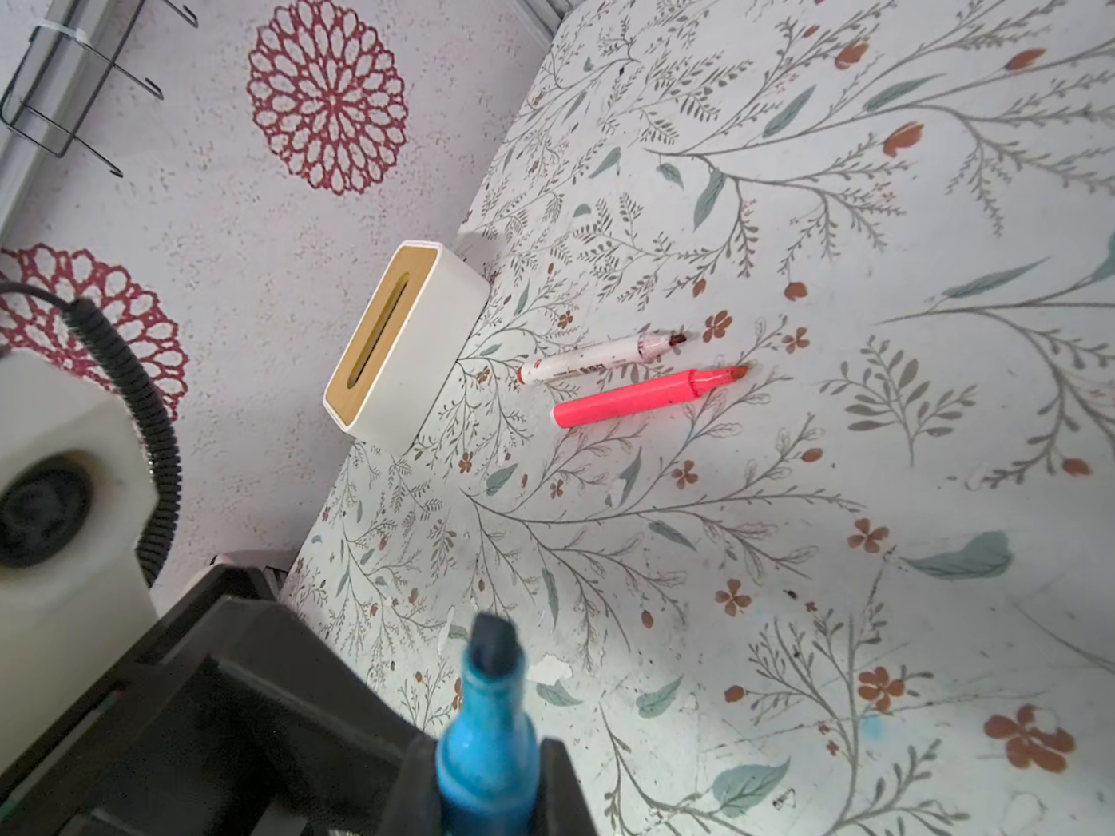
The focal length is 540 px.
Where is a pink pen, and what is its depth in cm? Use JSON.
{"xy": [683, 387], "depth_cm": 27.2}
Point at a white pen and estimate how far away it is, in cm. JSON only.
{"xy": [640, 347], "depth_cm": 30.4}
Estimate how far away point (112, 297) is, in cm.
53.7
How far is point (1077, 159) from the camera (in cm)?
19.1
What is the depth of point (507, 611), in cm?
32.8
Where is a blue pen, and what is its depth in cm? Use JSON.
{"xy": [486, 753], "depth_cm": 6.8}
